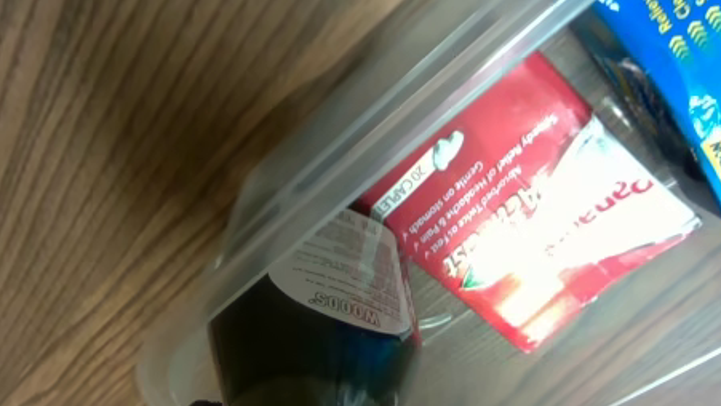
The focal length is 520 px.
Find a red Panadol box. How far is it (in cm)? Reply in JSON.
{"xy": [523, 205], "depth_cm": 16.2}
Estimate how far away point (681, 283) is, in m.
0.218
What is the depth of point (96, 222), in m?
0.207
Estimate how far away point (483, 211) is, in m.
0.163
